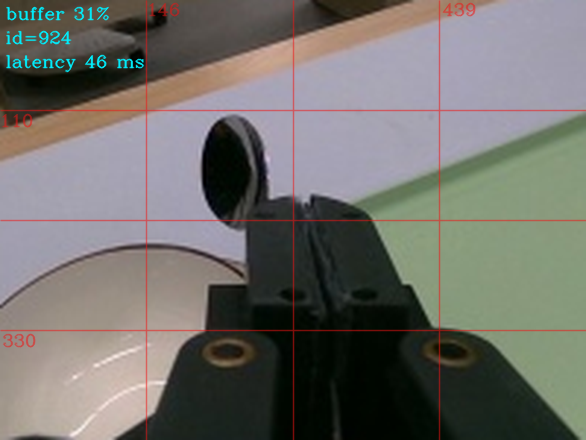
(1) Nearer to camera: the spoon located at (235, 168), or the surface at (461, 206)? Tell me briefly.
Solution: The spoon located at (235, 168), I think.
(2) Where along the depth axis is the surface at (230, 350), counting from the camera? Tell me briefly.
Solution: About 7.5 cm from the camera.
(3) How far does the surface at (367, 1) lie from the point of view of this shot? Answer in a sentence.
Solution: It's 191.7 cm away.
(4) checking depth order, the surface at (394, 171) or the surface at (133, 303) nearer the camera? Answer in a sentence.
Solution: That's the surface at (133, 303).
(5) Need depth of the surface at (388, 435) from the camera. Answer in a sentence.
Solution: It's about 8.3 cm away.
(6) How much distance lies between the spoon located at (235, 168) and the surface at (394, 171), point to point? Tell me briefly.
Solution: Around 22.6 cm.
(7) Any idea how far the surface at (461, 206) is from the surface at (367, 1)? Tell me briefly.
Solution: Close to 168.0 cm.
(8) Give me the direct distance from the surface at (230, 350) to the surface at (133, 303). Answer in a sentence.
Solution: That's roughly 19.2 cm.
